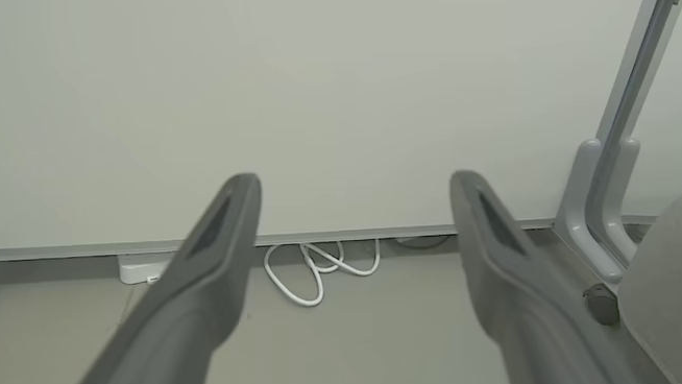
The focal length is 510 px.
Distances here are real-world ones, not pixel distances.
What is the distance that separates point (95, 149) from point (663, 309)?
738 millimetres

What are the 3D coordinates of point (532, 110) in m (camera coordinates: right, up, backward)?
(0.301, 0.128, -0.774)

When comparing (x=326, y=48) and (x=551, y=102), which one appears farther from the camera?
(x=551, y=102)

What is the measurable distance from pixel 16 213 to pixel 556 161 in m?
0.821

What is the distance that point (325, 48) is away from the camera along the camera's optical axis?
0.665 meters

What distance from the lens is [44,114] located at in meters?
0.653

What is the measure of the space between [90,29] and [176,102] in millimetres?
131

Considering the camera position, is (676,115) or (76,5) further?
(676,115)

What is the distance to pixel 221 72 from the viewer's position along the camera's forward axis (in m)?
0.660

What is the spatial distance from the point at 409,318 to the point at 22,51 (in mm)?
632

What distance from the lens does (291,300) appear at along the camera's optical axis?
31.86 inches

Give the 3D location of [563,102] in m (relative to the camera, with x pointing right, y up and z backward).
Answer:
(0.353, 0.141, -0.776)

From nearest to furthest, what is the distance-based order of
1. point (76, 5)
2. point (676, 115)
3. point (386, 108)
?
point (76, 5) < point (386, 108) < point (676, 115)

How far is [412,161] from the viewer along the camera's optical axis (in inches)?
30.94

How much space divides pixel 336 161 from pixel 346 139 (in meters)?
0.039

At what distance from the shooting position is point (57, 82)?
634 millimetres

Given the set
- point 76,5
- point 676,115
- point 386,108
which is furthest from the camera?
point 676,115

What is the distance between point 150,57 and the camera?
2.083ft

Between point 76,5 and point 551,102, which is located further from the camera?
point 551,102

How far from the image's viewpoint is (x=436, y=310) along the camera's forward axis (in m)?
0.814

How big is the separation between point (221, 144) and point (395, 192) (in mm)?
280

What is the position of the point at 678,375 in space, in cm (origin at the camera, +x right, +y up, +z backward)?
(37.9, -20.7, -55.9)

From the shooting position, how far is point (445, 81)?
2.367 feet
